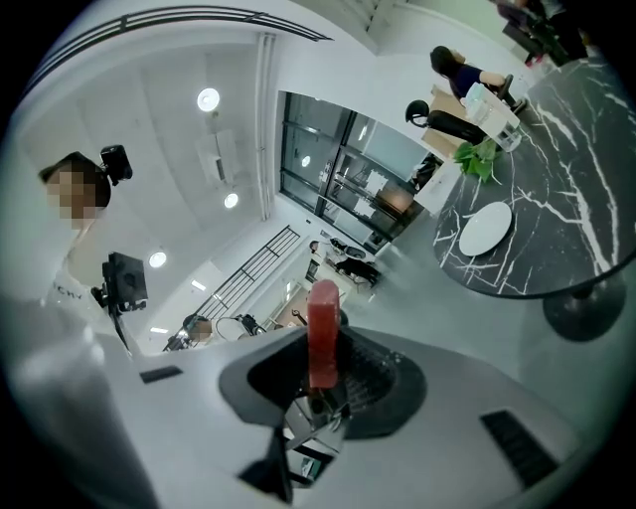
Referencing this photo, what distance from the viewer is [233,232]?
6.136m

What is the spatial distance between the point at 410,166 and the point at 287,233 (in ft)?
16.559

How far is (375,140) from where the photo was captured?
2.821 m

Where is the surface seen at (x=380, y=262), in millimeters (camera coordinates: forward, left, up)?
(4219, -1693, -278)

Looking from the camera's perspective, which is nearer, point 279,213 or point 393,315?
point 393,315

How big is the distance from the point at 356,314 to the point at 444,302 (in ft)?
7.544

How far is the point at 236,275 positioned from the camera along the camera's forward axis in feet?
16.629

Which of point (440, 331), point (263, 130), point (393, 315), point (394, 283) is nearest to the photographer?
point (440, 331)

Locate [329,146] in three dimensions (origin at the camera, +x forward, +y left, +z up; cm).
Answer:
(353.6, -19.7, 286.3)

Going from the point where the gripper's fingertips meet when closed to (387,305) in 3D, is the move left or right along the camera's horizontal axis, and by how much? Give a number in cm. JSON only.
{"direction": "right", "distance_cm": 101.2}

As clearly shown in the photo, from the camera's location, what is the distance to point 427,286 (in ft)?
4.889

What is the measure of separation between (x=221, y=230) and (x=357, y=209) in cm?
559.1

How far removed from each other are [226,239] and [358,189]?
18.943ft

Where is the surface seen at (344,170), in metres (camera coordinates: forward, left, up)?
(3.777, -0.607, 2.262)

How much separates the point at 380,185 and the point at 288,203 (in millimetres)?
3414

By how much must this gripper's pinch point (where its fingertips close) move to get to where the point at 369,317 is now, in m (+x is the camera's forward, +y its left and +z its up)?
(2.360, -0.836, -1.077)

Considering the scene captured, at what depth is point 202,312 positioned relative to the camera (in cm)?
445.9

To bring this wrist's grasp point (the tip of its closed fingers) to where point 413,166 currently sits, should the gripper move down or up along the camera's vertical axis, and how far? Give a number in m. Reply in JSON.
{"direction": "up", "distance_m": 1.967}

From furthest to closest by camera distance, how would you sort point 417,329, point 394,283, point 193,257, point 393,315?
point 193,257 → point 394,283 → point 393,315 → point 417,329

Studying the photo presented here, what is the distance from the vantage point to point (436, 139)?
6.077ft

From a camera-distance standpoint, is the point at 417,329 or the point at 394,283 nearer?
the point at 417,329

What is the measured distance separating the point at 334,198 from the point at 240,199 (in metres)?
3.879

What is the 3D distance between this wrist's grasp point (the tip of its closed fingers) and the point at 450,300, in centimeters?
148.0

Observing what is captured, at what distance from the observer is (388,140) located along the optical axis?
2.658 m

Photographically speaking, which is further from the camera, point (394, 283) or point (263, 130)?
point (263, 130)

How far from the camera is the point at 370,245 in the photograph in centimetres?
513.8

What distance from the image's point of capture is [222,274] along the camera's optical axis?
502.5 cm
